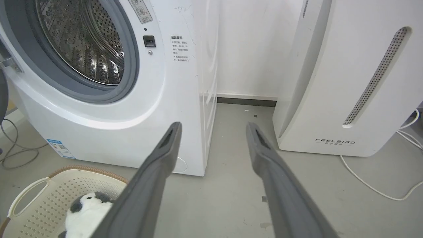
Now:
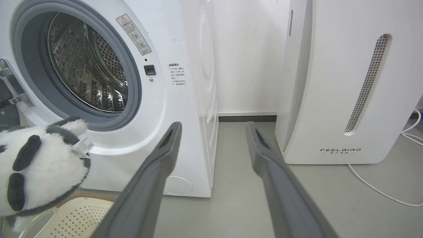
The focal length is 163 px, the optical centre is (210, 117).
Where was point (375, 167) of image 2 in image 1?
[366, 160]
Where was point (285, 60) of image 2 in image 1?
[294, 43]
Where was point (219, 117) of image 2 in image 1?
[218, 98]
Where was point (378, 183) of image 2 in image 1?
[366, 175]
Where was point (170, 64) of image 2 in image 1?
[172, 37]
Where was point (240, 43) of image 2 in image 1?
[248, 20]
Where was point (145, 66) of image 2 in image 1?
[144, 37]
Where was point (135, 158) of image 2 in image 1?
[130, 134]
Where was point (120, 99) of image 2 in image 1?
[115, 71]
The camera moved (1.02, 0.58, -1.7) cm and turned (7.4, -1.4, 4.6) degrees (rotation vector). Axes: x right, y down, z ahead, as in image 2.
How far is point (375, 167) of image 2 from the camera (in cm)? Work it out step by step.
Match in image 1: (366, 160)
Lens distortion: too large to triangulate
Depth ≈ 62.8 cm
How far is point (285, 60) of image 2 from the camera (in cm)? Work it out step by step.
Match in image 1: (294, 43)
Lens distortion: small
Corrected for the turn = (294, 43) rotated by (-7.4, 1.4, -4.6) degrees = (290, 60)
Parallax in x = 290 - 285 = 5 px, too small to triangulate
Depth ≈ 59.7 cm
